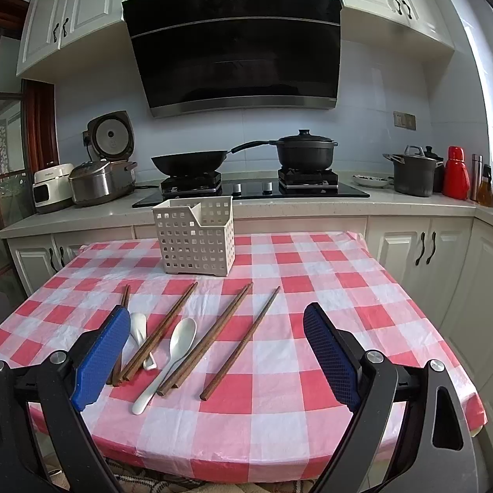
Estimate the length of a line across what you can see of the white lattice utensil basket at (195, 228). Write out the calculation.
Physical span ~ 16.2 cm
Opposite edges: (192, 198), (195, 273)
Span in pixels = sqrt((195 - 192)**2 + (273 - 198)**2) = 75 px
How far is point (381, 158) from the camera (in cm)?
106.5
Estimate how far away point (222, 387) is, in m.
0.243
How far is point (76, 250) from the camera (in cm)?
80.2
